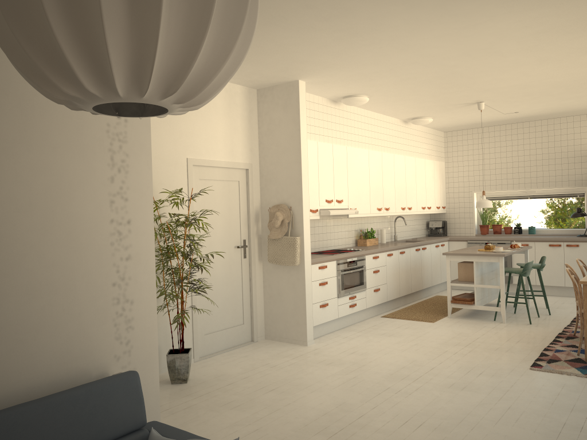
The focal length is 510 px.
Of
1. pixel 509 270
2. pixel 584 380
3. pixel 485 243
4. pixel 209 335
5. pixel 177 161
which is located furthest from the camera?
pixel 485 243

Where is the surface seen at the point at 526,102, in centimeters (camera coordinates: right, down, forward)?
(326, -159, 710)

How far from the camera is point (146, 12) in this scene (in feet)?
2.80

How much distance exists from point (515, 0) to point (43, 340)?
362 centimetres

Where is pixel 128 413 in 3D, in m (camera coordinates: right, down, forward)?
(-0.70, 0.84, 2.16)

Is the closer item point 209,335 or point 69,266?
point 69,266

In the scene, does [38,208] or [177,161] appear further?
[177,161]

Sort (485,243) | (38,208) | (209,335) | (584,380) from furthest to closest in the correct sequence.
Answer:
(485,243) → (209,335) → (584,380) → (38,208)

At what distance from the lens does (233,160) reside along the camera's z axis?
5.56m

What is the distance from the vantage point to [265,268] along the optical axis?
588 cm

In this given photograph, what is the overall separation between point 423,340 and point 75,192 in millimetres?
4386

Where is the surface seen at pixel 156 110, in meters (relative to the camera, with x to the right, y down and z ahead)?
(-0.32, -0.24, 1.17)

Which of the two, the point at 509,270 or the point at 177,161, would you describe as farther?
the point at 509,270

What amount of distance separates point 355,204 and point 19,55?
20.3 ft

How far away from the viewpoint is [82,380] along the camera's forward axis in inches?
89.3

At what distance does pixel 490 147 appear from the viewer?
9.12m

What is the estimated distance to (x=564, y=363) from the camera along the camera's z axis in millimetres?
4596

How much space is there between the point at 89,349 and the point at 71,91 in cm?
167

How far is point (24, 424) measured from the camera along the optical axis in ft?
6.04

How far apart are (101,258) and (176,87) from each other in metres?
1.61

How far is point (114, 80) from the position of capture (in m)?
0.90

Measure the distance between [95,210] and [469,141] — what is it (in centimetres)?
826

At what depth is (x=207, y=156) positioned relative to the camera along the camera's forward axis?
5261 millimetres
